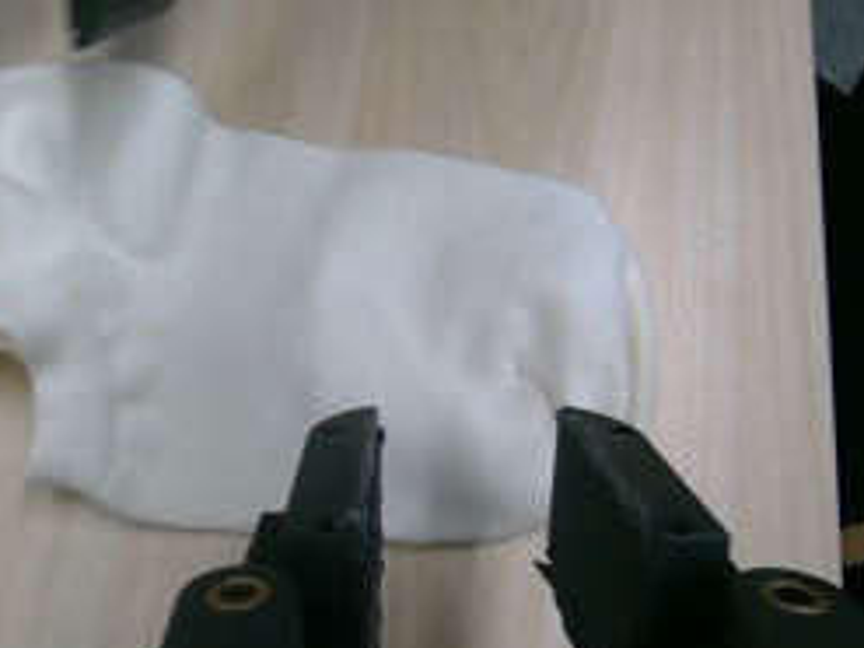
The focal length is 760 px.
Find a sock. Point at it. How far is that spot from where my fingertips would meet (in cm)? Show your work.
Where the fingertips would meet: pixel (467, 471), depth ≈ 11.4 cm
Sock: pixel (327, 369), depth ≈ 15.3 cm
Ahead = object depth - fingertip depth = 15.3 - 11.4 = 3.9 cm
Right of the fingertips ≈ -2.5 cm
Down from the fingertips ≈ -1.8 cm
Total distance = √(ahead² + right² + down²) = √(3.9² + (-2.5)² + (-1.8)²) = 5.0 cm
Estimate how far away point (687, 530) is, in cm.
7.4
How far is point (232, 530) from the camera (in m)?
0.144
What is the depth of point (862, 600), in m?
0.240
